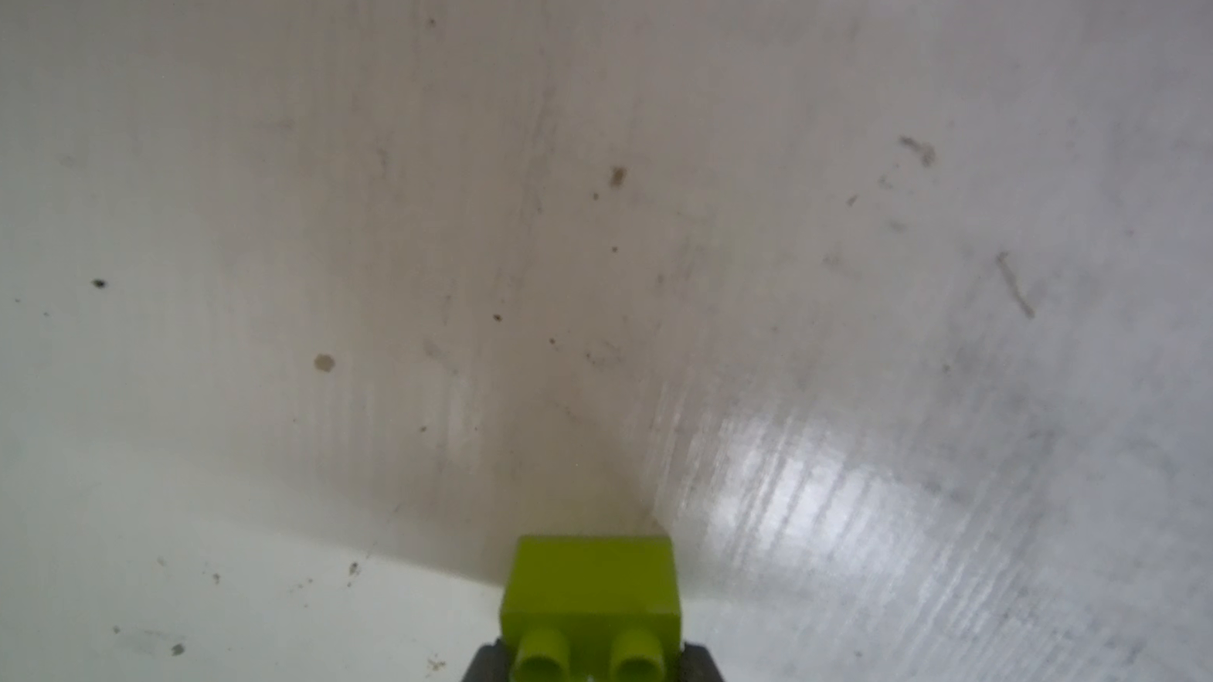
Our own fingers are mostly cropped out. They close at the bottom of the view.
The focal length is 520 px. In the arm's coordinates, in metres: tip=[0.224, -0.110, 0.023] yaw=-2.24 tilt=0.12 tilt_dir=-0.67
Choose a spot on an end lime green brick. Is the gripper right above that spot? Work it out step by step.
End lime green brick: pixel (592, 621)
Spot straight below the gripper: (593, 673)
Gap right in the picture ≈ 0.000 m
Gap up in the picture ≈ 0.015 m
Picture right, in the arm's axes = (cos(yaw), sin(yaw)) = (cos(-2.24), sin(-2.24)) = (-0.620, -0.784)
Picture up, in the arm's axes = (-sin(yaw), cos(yaw)) = (0.784, -0.620)
Move = gap right × picture right + gap up × picture up = 0.000 × (-0.620, -0.784) + 0.015 × (0.784, -0.620) = (0.012, -0.009) m
Target = tip + move = (0.224, -0.110) + (0.012, -0.009) = (0.236, -0.119) m
Length of the move = √(0.012² + (-0.009)²) = 0.015 m
Lined up (within 0.02 m)? 0.015 < 0.02, so yes
